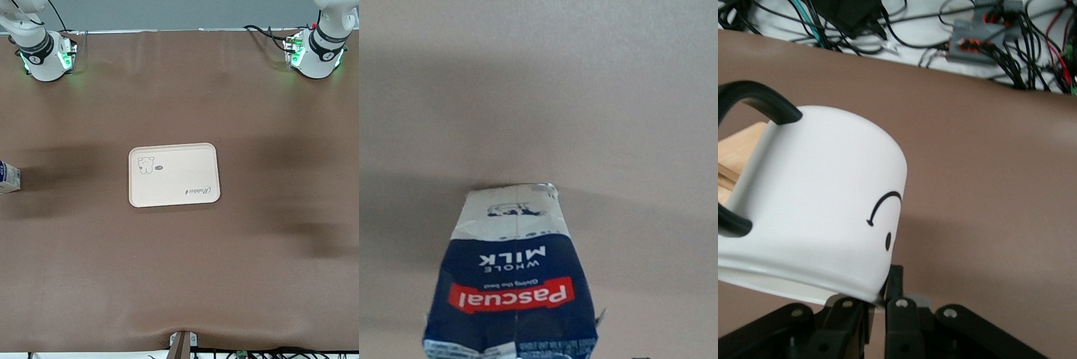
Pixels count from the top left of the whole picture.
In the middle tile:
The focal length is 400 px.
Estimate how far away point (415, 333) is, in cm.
38.8
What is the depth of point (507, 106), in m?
0.302
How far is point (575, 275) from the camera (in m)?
0.188
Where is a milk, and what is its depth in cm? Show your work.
Position in the image: (509, 323)
Opposite edges: (423, 337), (594, 310)
Size in pixels = √((594 - 423)² + (337 - 310)²) = 173 px
Physical size ≈ 6.7 cm
Depth = focal length × physical size / size in pixels = 400 × 6.7 / 173 = 15.5 cm
